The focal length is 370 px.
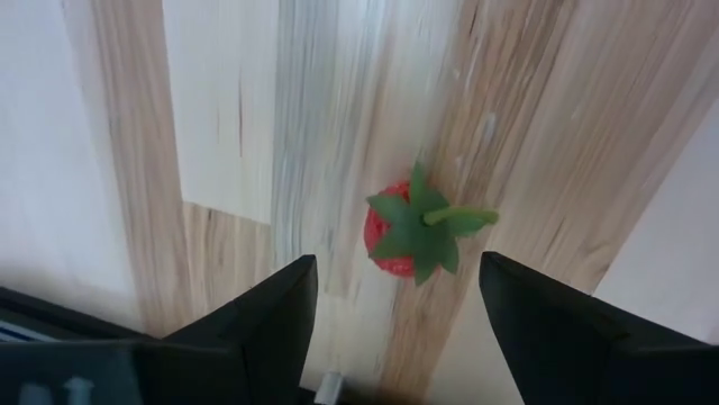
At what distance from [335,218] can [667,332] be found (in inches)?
4.35

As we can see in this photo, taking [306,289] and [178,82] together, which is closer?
[306,289]

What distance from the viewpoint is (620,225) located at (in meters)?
0.124

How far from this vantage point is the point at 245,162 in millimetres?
148

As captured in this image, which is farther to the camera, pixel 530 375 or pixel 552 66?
pixel 552 66

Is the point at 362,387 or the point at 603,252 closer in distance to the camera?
the point at 603,252

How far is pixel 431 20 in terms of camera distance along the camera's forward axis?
4.31 inches

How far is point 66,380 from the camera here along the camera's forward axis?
36mm

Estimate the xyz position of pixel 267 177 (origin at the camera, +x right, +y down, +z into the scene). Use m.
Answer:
(-0.039, -0.012, 0.148)

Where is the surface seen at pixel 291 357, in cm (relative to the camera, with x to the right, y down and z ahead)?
(-1.6, 3.3, 8.1)

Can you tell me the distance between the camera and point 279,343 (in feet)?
0.240

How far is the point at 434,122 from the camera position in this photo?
123 millimetres

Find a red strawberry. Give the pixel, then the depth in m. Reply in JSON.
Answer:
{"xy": [413, 231], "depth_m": 0.112}

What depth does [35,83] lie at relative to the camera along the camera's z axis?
0.507ft

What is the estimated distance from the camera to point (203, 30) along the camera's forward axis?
0.127 metres

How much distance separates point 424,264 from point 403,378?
0.098 m

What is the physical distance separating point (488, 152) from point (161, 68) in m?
0.125

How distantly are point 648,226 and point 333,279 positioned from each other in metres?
0.122
